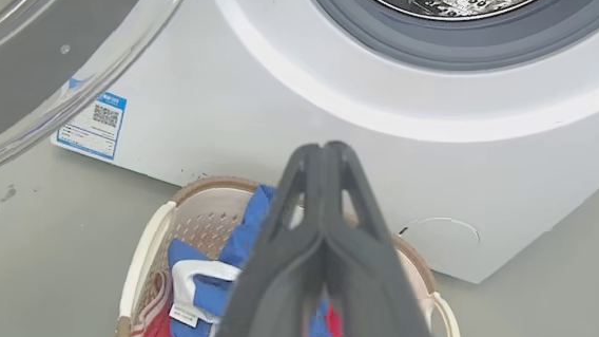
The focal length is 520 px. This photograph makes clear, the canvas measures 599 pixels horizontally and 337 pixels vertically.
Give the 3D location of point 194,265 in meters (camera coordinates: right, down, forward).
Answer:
(-0.094, 0.087, 0.490)

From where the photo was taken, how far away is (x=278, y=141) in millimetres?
591

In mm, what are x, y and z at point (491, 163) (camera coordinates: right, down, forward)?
(218, -5, 573)

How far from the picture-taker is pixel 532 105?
1.733ft

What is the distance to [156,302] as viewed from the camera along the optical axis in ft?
1.653

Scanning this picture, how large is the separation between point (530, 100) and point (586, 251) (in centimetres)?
56.3

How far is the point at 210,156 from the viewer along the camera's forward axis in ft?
2.054

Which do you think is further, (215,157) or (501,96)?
(215,157)

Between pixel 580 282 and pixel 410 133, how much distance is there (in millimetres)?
548

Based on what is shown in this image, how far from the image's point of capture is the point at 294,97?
0.545m

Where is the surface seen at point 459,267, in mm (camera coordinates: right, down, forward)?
(226, 141, 730)

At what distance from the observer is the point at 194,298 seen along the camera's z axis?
0.472 m

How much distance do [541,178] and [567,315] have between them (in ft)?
1.208

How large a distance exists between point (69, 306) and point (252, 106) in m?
0.282

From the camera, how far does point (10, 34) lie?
11.97 inches

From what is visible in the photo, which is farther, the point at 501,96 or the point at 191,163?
the point at 191,163

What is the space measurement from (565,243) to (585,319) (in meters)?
0.154

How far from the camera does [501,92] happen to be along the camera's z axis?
0.523 metres

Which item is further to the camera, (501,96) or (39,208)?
(39,208)

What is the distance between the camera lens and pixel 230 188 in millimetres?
549

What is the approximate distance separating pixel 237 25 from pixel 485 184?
0.336 m
